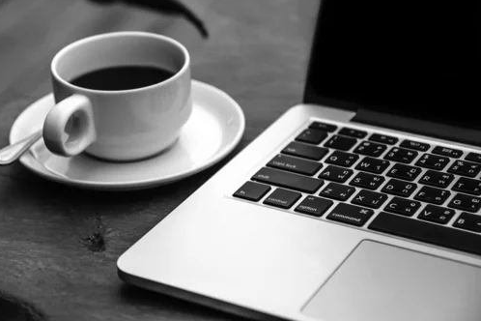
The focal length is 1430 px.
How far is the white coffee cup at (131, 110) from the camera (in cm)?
83.5
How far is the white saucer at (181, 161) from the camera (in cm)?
85.7
